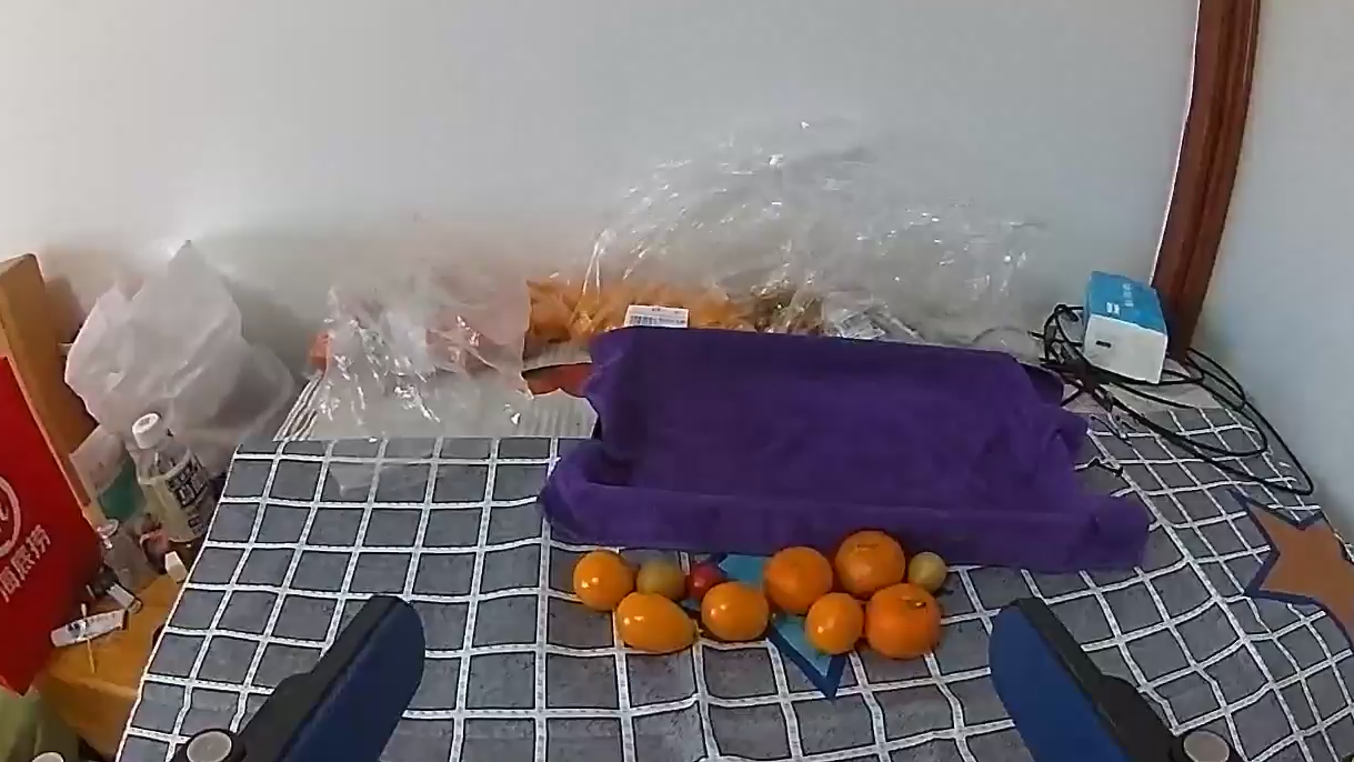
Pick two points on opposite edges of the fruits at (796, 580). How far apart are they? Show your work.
Physical span ≈ 3.9 cm
Opposite edges: (763, 580), (833, 580)
Apparent span = 833 - 763 = 70 px
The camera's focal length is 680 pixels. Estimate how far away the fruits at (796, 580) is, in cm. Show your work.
Depth = focal length · physical span / apparent span = 680 · 3.9 / 70 = 37.9 cm
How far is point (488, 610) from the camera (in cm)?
35.7
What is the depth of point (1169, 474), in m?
0.463
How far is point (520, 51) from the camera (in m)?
0.545
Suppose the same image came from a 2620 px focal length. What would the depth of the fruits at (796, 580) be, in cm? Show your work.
Depth = focal length · physical span / apparent span = 2620 · 3.9 / 70 = 146.0 cm
